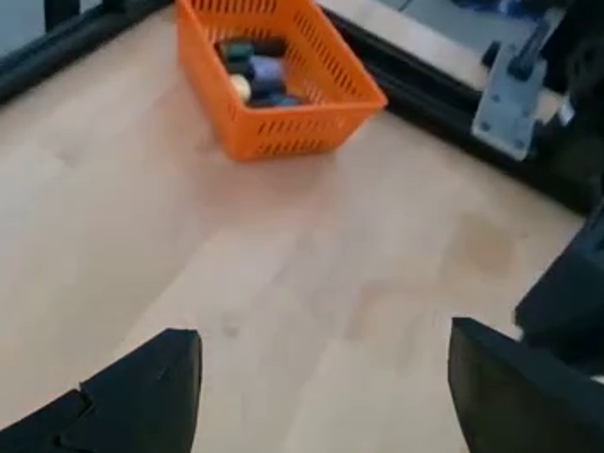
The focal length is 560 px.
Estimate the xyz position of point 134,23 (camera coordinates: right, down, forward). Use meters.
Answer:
(-0.134, -0.163, 0.440)

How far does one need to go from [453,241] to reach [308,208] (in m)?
0.110

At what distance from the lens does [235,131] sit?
36.0 centimetres

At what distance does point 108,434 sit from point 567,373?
0.211 ft

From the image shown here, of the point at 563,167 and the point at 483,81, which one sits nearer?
the point at 563,167

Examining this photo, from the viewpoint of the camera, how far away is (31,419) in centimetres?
6.3

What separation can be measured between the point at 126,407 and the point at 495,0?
313.9cm

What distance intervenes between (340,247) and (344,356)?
0.079m

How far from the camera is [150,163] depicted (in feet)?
1.173

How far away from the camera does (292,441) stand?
27.1cm

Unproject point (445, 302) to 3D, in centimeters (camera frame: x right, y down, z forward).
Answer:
(9.2, 5.0, 36.3)

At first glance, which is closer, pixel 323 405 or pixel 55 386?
pixel 55 386

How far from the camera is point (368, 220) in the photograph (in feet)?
1.279

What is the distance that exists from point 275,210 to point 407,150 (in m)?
0.144

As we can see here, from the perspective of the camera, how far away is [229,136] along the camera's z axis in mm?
372

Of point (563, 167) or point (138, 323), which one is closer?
point (138, 323)

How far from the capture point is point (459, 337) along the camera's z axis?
10.2cm

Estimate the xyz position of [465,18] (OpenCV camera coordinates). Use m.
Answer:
(0.773, -0.987, 2.695)

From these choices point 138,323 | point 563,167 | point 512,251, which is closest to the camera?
point 138,323

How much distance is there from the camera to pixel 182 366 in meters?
0.086

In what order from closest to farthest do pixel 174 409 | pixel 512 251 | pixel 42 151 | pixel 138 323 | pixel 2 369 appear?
pixel 174 409 < pixel 2 369 < pixel 138 323 < pixel 42 151 < pixel 512 251

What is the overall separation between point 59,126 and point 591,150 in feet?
1.315

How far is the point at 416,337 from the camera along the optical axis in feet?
1.110
